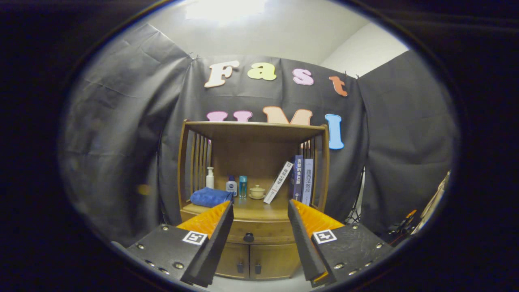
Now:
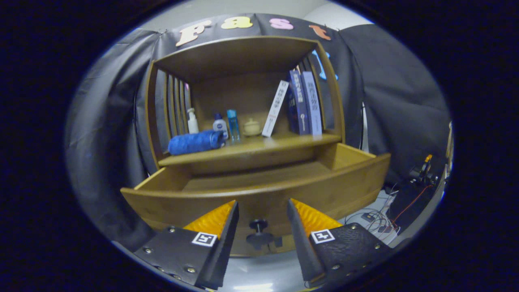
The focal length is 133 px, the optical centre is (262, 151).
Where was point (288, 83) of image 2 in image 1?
[292, 165]
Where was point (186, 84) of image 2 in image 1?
[209, 140]
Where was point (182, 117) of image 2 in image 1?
[202, 171]
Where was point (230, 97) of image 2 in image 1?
[244, 160]
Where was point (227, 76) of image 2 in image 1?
[245, 140]
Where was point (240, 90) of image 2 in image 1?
[254, 156]
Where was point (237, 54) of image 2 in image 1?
[256, 132]
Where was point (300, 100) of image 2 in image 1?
[297, 182]
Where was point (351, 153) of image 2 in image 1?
hidden
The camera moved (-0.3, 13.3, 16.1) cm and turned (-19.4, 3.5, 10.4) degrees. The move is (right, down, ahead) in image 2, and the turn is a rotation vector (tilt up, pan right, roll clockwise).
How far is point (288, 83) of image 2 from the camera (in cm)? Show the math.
Match in image 1: (292, 165)
Lens distortion: too large to triangulate
Depth by eye ≈ 43.5 cm
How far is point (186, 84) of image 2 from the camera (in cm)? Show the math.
Match in image 1: (209, 140)
Lens distortion: too large to triangulate
Depth by eye ≈ 50.6 cm
